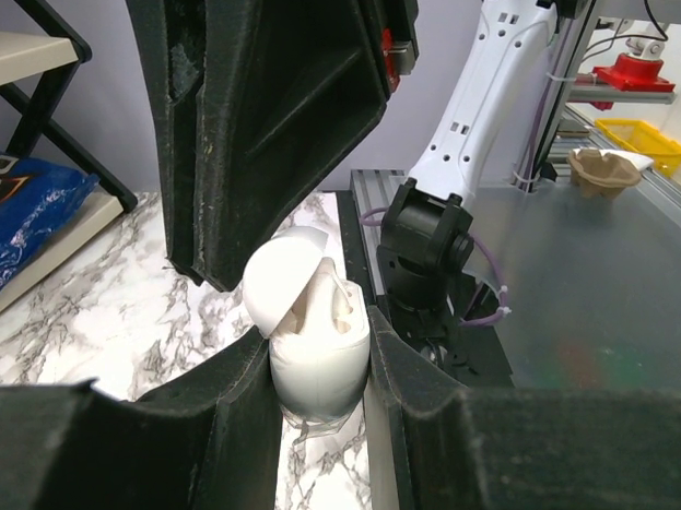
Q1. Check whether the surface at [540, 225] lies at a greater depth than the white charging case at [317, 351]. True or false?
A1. True.

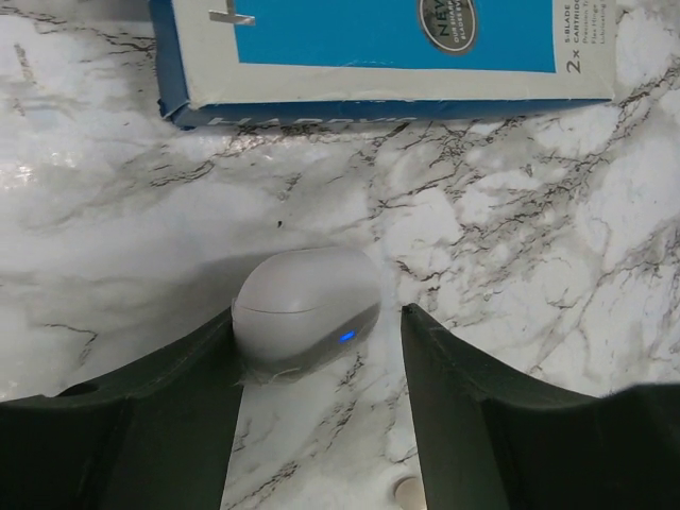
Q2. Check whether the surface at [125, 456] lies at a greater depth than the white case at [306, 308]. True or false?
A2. False.

